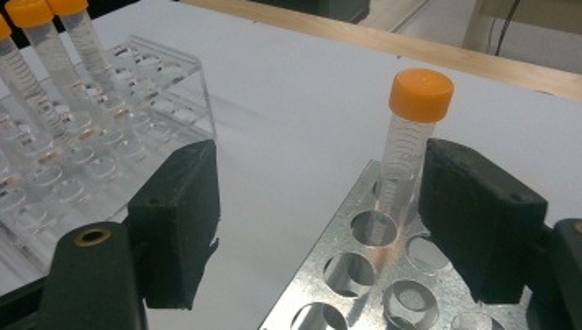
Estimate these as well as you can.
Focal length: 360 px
**Tell me the distance between the camera and pixel (530, 48).
A: 183.3 cm B: 394.1 cm**
A

**How far is pixel (320, 138) from pixel (86, 100)?
A: 17.3 cm B: 9.3 cm**
A

**how far pixel (486, 230) from pixel (209, 235)
A: 4.3 cm B: 6.5 cm**
B

